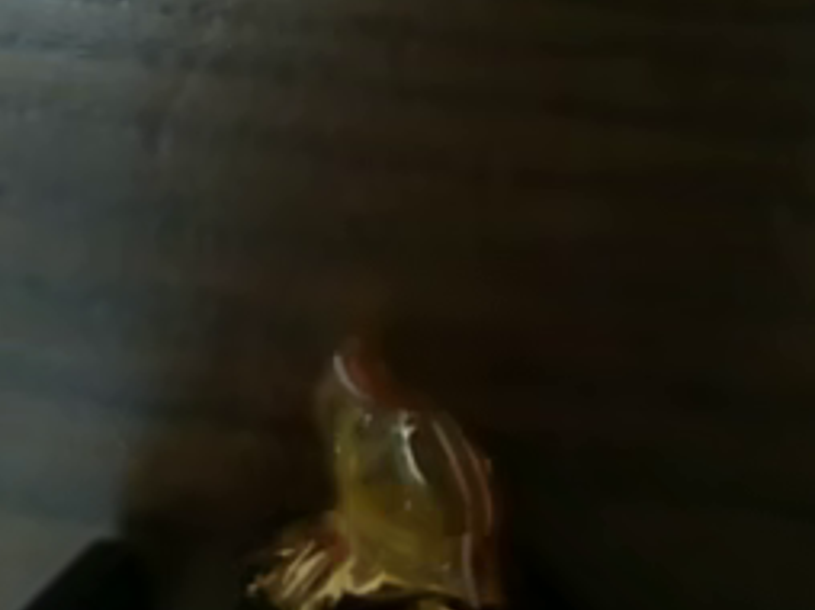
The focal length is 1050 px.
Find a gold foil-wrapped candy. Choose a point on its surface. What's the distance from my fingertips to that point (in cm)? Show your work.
Where the fingertips would meet: at (331, 548), depth ≈ 9.9 cm
Gold foil-wrapped candy: at (373, 598), depth ≈ 7.7 cm
Ahead = object depth − fingertip depth = 7.7 − 9.9 = -2.2 cm
Right of the fingertips ≈ 0.3 cm
Down from the fingertips ≈ -0.3 cm
Total distance = √(ahead² + right² + down²) = √((-2.2)² + 0.3² + (-0.3)²) = 2.2 cm
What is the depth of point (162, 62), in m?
0.080
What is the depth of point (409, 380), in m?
0.084
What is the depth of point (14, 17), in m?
0.079
